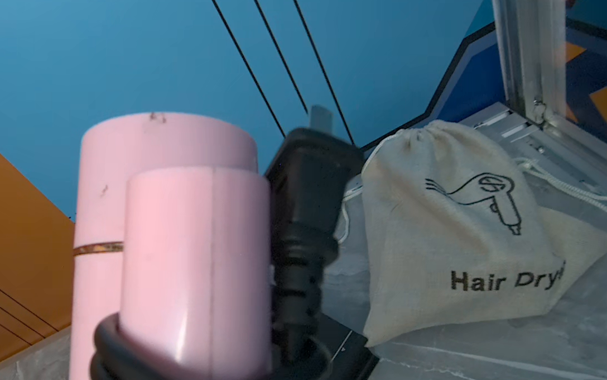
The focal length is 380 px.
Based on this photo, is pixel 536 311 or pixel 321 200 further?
pixel 536 311

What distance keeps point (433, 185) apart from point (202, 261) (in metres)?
0.312

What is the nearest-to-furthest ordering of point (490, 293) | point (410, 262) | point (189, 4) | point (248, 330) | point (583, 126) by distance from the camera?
point (248, 330), point (490, 293), point (410, 262), point (189, 4), point (583, 126)

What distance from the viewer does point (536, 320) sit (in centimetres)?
34.8

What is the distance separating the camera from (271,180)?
91 mm

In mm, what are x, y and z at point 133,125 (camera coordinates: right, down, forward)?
(-50, -18, 103)

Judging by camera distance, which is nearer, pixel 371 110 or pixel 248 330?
pixel 248 330

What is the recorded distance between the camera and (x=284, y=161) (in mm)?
88

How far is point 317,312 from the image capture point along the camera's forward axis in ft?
0.267

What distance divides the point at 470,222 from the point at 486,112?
0.272 m

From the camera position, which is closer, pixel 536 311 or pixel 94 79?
pixel 536 311

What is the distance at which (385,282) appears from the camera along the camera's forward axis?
0.356 m

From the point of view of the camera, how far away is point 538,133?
1.656 ft

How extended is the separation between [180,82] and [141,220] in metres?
0.401

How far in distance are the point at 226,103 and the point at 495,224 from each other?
29.8 cm

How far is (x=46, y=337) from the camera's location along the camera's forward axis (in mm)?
574

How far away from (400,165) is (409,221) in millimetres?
52

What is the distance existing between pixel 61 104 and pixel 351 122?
36.6 cm

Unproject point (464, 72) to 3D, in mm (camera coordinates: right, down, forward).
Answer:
(180, -128, 531)

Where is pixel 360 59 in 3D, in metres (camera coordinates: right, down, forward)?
(0.058, -0.140, 0.485)

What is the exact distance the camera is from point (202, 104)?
0.457m

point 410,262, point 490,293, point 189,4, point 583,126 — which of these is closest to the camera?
point 490,293

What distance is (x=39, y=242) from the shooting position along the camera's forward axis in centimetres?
48.9
